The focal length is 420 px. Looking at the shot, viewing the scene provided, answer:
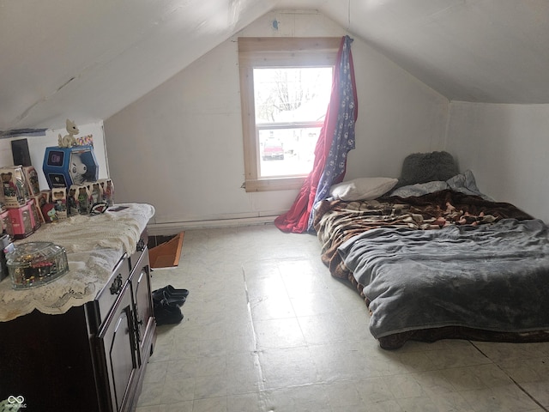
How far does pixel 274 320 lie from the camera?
249 cm

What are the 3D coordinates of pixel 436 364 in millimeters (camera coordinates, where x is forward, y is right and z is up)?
(2064, 798, -781)

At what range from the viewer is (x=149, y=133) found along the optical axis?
153 inches

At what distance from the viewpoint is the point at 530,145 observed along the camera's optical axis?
3240 millimetres

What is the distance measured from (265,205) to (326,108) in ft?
3.73

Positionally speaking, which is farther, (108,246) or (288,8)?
(288,8)

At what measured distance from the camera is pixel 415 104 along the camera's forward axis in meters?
4.21

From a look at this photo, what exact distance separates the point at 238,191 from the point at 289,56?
1.37 m

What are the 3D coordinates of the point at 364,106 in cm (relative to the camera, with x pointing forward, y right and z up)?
(414, 89, 98)

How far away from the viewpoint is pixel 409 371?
2021mm

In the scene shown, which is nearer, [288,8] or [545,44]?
[545,44]

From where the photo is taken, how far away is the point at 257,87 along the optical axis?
4004 mm

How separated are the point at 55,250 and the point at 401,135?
3657 millimetres

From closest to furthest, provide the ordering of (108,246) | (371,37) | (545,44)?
(108,246) → (545,44) → (371,37)

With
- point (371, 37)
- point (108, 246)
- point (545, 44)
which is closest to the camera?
point (108, 246)

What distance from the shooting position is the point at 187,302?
2717 millimetres

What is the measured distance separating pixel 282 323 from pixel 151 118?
235 cm

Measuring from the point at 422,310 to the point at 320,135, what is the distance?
227 centimetres

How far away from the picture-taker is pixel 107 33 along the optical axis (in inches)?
55.1

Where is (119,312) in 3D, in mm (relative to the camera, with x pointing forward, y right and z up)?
(1603, -593, -406)

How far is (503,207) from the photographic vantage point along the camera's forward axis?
11.0 ft

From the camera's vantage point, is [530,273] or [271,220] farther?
[271,220]

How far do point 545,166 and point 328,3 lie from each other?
2.12 m
